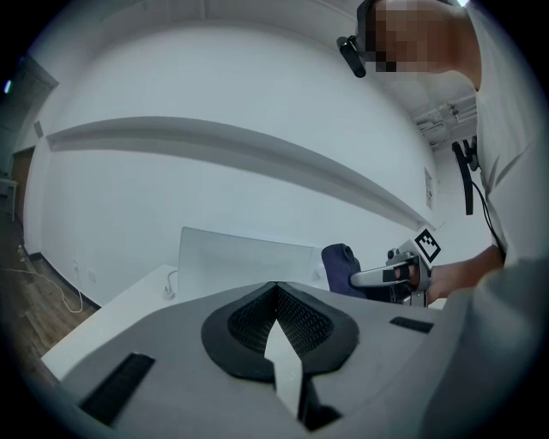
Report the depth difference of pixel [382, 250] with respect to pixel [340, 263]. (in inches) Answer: 33 in.
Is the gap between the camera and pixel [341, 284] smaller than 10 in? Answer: Yep.
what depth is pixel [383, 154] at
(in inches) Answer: 33 in.
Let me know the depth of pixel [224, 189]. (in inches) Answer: 27 in.
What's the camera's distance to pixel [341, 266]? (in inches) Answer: 8 in.
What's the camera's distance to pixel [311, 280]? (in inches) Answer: 15 in.
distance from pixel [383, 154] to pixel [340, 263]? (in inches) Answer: 47 in.
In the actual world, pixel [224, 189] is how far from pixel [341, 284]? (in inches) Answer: 28 in.
